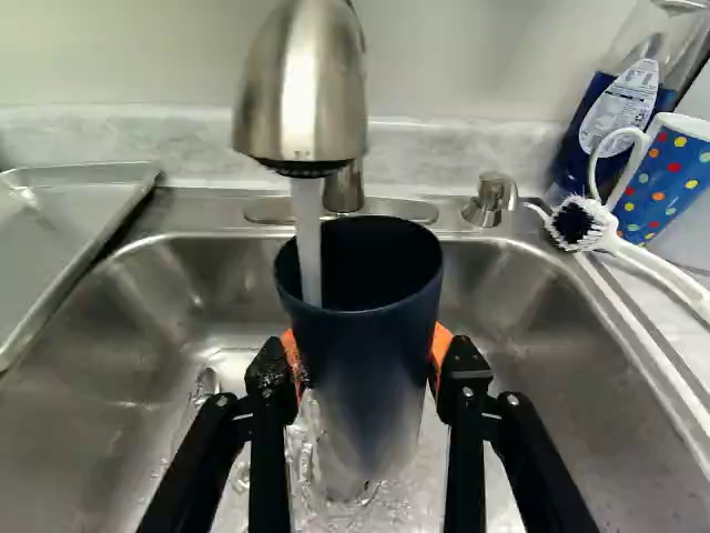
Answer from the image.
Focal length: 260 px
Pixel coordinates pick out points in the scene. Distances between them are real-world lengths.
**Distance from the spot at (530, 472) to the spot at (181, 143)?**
Approximately 0.483 metres.

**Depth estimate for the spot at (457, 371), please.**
Roughly 0.124 metres from the viewpoint.

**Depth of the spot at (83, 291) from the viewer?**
It's about 0.251 metres away.

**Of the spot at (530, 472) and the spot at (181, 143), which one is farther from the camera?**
That would be the spot at (181, 143).

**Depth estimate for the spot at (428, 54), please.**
Its depth is about 0.326 metres.

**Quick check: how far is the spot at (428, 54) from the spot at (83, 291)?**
Somewhere around 0.462 metres.

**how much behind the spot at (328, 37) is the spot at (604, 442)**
Roughly 0.166 metres farther from the camera.

